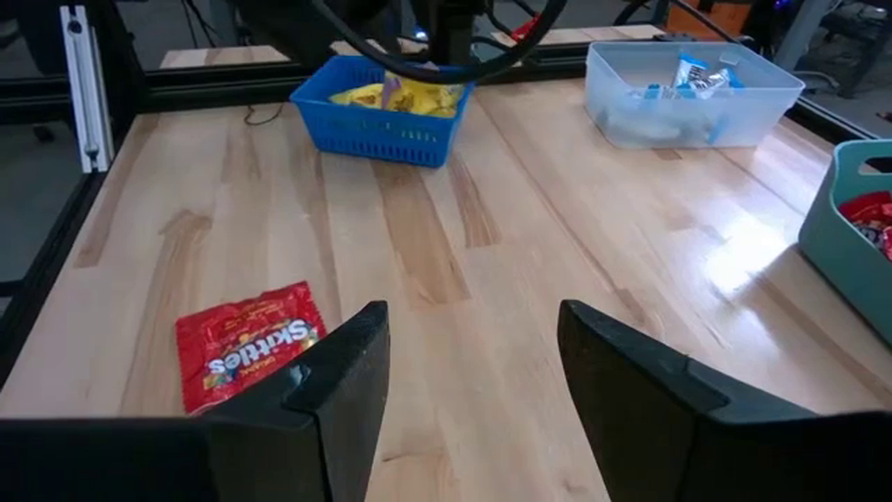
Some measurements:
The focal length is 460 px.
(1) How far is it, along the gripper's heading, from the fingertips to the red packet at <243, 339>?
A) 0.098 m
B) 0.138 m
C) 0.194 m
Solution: B) 0.138 m
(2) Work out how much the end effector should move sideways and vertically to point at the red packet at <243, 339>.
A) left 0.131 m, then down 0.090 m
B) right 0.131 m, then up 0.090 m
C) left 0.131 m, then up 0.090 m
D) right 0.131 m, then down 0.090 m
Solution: A) left 0.131 m, then down 0.090 m
